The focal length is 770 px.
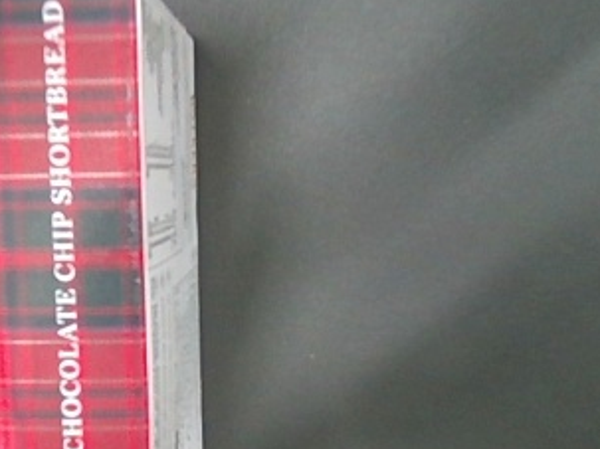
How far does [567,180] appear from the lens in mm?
248

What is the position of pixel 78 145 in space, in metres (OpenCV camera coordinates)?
(-0.044, -0.016, 0.153)

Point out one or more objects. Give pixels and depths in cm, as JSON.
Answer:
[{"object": "red cookie box", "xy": [76, 359], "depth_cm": 15.5}]

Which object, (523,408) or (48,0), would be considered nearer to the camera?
(48,0)

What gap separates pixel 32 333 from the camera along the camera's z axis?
0.507 ft

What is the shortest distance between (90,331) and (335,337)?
112 millimetres

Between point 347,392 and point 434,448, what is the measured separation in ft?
0.114

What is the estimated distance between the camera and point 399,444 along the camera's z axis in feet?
0.832

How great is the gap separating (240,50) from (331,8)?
0.030 meters

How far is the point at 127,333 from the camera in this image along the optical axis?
156mm

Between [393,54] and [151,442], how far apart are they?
14.4 cm

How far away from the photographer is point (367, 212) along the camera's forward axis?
0.249m

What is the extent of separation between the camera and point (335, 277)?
0.250m

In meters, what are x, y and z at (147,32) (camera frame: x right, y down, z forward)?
(-0.031, -0.039, 0.160)

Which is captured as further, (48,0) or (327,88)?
(327,88)

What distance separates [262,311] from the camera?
0.251 metres

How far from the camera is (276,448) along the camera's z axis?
0.253m
